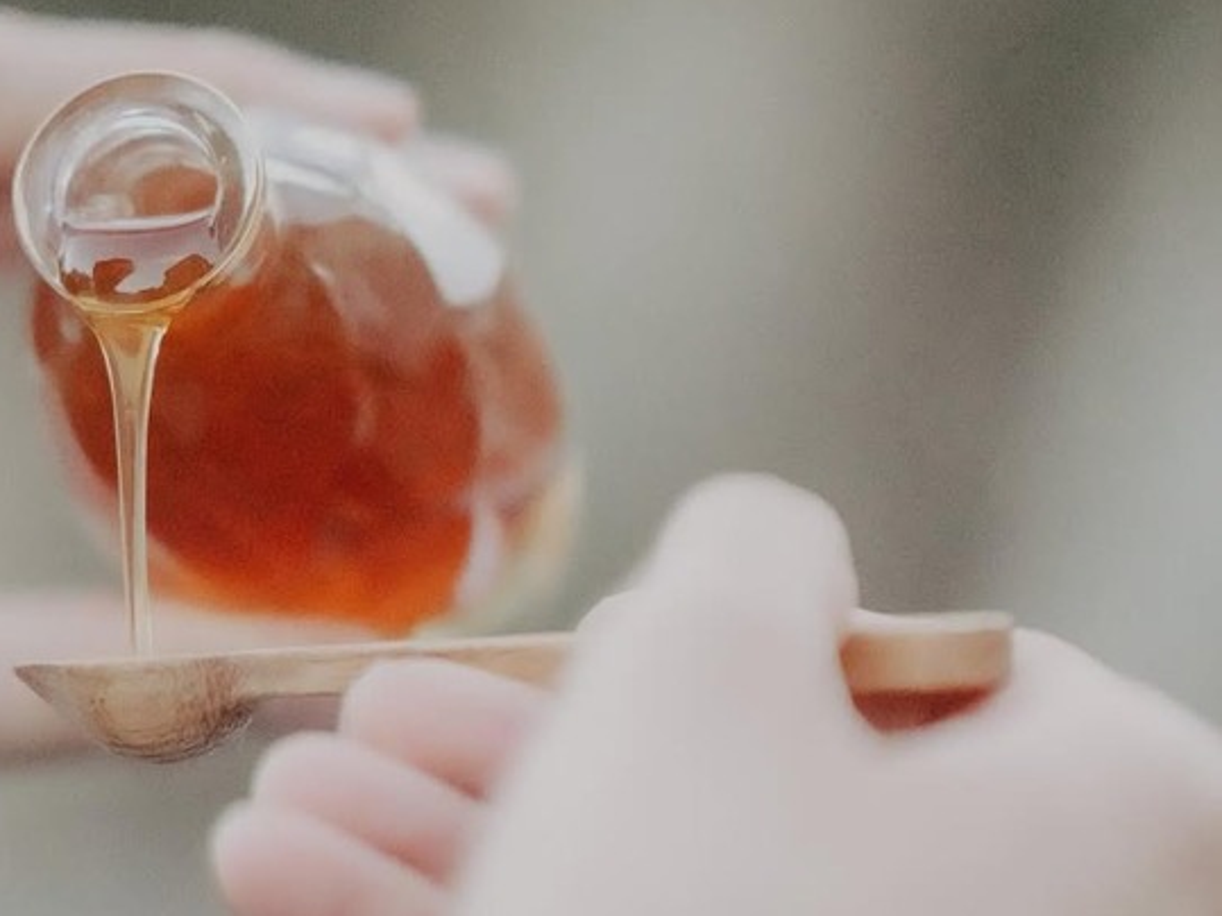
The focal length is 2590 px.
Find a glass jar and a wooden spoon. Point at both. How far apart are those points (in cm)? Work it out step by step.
Glass jar: pixel (295, 363), depth ≈ 34.5 cm
Wooden spoon: pixel (241, 681), depth ≈ 32.1 cm
Difference in the image plane ≈ 4.0 cm
Depth difference = 34.5 - 32.1 = 2.4 cm
Distance = sqrt(difference in the image plane^2 + depth difference^2) = sqrt(4.0^2 + 2.4^2) = 4.7 cm
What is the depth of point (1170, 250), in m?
0.39
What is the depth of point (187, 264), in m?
0.34
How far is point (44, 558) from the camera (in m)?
0.41
